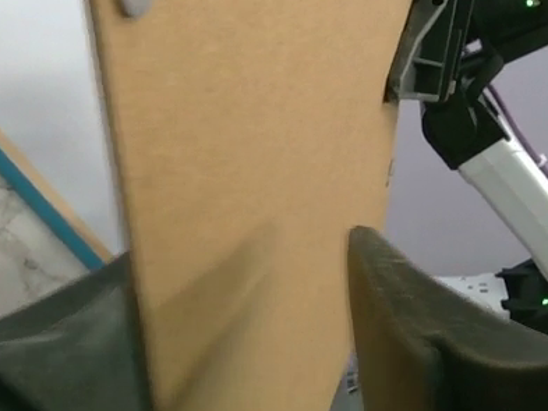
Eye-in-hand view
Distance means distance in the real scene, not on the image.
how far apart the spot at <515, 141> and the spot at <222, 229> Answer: 407 millimetres
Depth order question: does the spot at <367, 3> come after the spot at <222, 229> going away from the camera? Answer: Yes
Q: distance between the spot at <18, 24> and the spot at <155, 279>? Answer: 543 millimetres
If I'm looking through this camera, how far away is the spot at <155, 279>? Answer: 105 millimetres
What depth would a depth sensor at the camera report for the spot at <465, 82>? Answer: 437 millimetres
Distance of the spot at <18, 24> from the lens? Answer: 550 millimetres
